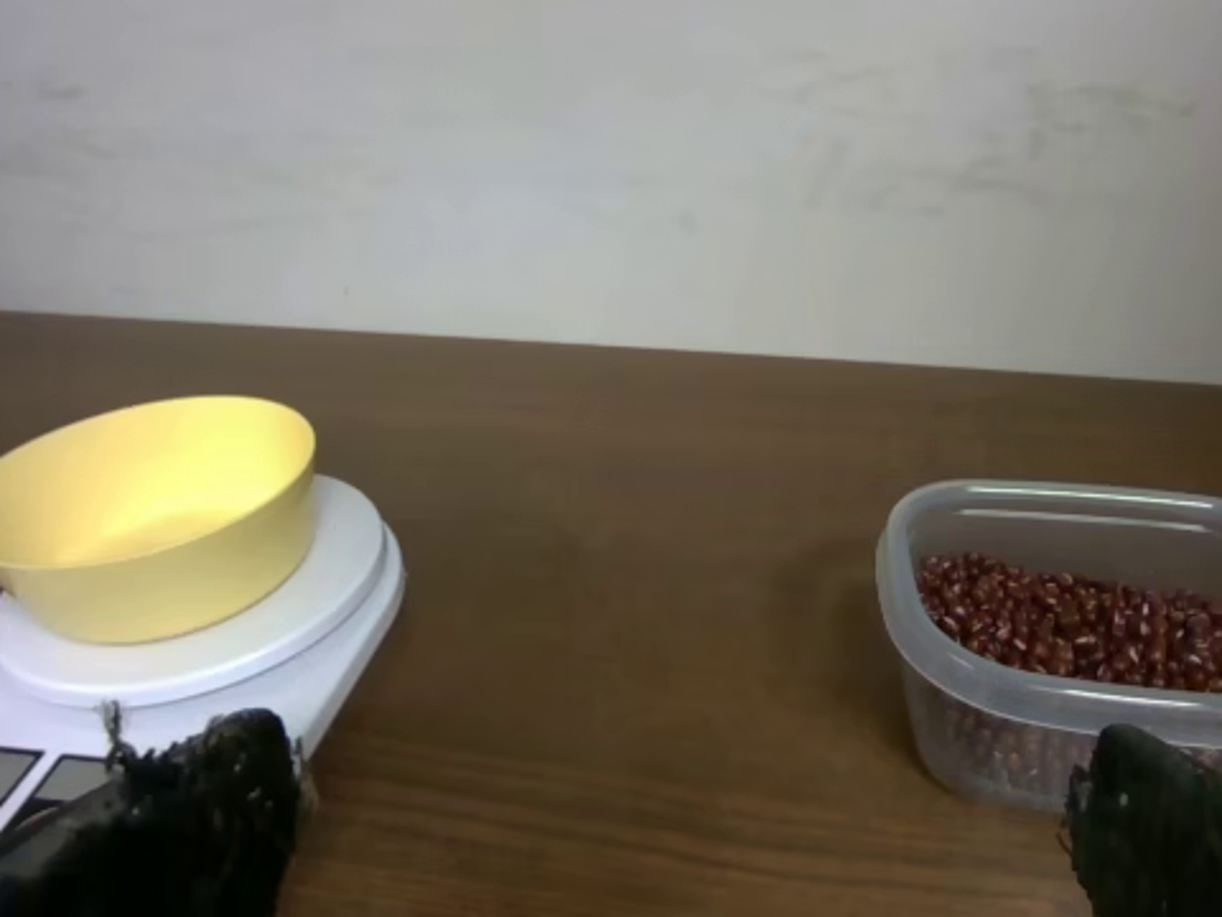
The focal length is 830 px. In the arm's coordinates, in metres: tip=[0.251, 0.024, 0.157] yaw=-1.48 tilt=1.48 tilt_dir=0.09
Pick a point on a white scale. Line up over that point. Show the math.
White scale: at (334, 599)
Going straight down, the gripper lands: below the image
Error right in the image ≈ -0.142 m
Error up in the image ≈ 0.186 m
Image right, in the arm's axes = (cos(yaw), sin(yaw)) = (cos(-1.48), sin(-1.48)) = (0.091, -0.996)
Image up, in the arm's axes = (-sin(yaw), cos(yaw)) = (0.996, 0.091)
Move = error right · image right + error up · image up = -0.142 · (0.091, -0.996) + 0.186 · (0.996, 0.091) = (0.172, 0.158) m
Goal = tip + move = (0.251, 0.024) + (0.172, 0.158) = (0.423, 0.182) m
Length of the move = √(0.172² + 0.158²) = 0.234 m
Lined up before the move (within 0.02 m)? 0.234 ≥ 0.02, so no
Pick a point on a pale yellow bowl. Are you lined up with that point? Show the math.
Pale yellow bowl: at (133, 510)
Going straight down, the gripper lands: below the image
Error right in the image ≈ -0.242 m
Error up in the image ≈ 0.228 m
Image right, in the arm's axes = (cos(yaw), sin(yaw)) = (cos(-1.48), sin(-1.48)) = (0.091, -0.996)
Image up, in the arm's axes = (-sin(yaw), cos(yaw)) = (0.996, 0.091)
Move = error right · image right + error up · image up = -0.242 · (0.091, -0.996) + 0.228 · (0.996, 0.091) = (0.205, 0.262) m
Goal = tip + move = (0.251, 0.024) + (0.205, 0.262) = (0.456, 0.286) m
Length of the move = √(0.205² + 0.262²) = 0.333 m
Lined up (within 0.02 m)? 0.333 ≥ 0.02, so no
